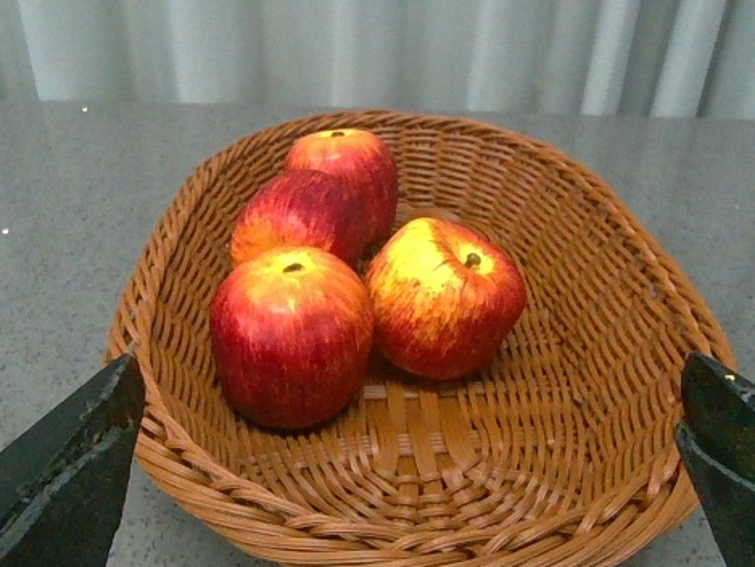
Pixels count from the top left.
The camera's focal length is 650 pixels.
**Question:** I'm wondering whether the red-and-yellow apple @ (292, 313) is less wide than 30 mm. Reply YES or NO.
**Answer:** NO

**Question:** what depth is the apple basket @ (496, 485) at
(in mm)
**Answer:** 241

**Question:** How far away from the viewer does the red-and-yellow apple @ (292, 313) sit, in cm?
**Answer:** 24

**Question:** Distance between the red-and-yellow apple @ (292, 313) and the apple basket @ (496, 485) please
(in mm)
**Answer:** 101

